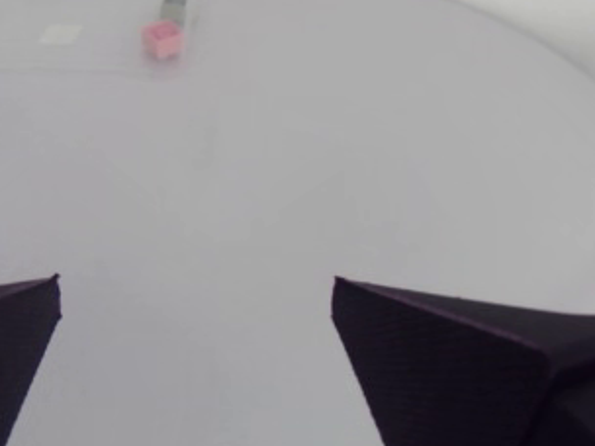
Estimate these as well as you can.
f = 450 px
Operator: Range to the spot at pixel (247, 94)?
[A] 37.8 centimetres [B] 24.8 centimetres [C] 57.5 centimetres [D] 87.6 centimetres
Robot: [A] 37.8 centimetres
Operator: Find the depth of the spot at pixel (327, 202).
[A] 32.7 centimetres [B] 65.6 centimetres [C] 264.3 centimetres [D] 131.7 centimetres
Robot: [A] 32.7 centimetres
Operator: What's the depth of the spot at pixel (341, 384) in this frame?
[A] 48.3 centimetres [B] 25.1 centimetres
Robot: [B] 25.1 centimetres
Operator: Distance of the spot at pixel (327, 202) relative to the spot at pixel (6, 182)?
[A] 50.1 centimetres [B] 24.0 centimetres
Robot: [B] 24.0 centimetres
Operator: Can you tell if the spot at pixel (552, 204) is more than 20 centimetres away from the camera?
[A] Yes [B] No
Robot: [A] Yes
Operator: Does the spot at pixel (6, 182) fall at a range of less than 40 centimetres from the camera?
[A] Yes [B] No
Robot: [A] Yes
